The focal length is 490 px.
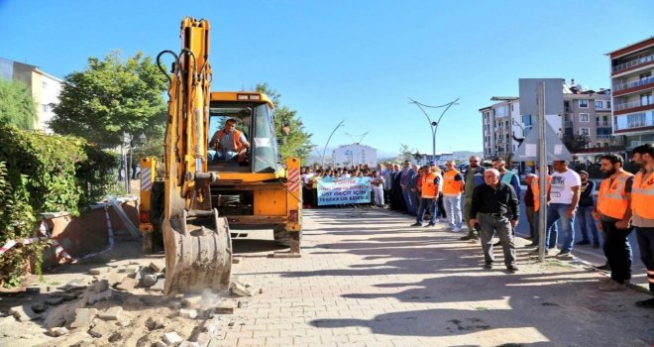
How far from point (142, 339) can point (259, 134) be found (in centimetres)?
507

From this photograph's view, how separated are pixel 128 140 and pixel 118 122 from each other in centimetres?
1277

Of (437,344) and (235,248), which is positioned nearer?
(437,344)

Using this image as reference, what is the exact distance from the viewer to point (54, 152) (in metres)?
7.02

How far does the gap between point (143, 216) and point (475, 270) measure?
5718 mm

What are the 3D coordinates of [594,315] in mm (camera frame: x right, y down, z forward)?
(2768, 1474, 5086)

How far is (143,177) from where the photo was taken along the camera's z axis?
29.7 feet

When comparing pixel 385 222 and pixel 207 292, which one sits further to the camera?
pixel 385 222

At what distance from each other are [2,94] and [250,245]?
39843mm

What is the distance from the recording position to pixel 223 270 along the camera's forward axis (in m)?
5.29

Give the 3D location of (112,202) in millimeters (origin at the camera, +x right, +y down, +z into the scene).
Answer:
(-4751, 647, 10867)

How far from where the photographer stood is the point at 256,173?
8.70m

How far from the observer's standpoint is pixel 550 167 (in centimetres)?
2427

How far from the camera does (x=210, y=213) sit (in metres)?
5.65

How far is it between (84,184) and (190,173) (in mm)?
4333

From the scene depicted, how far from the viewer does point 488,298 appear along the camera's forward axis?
580 centimetres

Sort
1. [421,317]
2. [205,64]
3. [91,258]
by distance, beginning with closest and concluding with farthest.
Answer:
[421,317] → [205,64] → [91,258]

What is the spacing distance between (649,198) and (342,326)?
3.67 meters

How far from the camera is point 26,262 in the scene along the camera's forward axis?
21.5ft

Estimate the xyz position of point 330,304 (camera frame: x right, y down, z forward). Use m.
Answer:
(0.04, 1.50, 5.62)

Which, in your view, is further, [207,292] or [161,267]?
[161,267]

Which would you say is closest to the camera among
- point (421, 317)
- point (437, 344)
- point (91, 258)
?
point (437, 344)

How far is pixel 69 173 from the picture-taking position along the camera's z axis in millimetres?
7770
